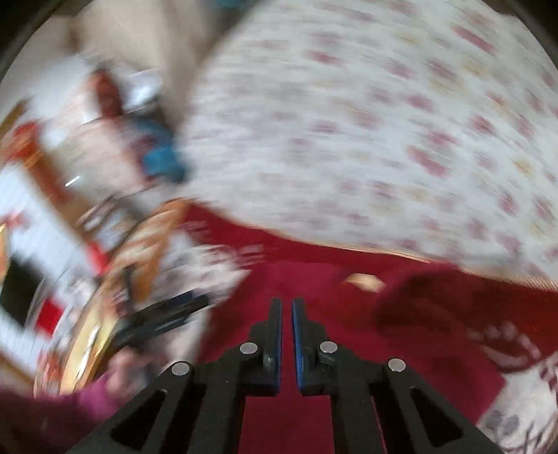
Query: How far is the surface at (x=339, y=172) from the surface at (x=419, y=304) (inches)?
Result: About 9.1 in, straight-line.
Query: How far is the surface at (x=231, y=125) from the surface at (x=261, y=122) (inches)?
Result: About 5.1 in, straight-line.
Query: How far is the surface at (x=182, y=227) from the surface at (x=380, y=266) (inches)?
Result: About 22.9 in, straight-line.
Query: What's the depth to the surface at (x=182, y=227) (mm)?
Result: Roughly 652 mm.
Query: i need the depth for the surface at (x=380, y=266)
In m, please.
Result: Somewhere near 0.311 m.
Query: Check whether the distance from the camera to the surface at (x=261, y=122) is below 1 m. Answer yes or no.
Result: yes
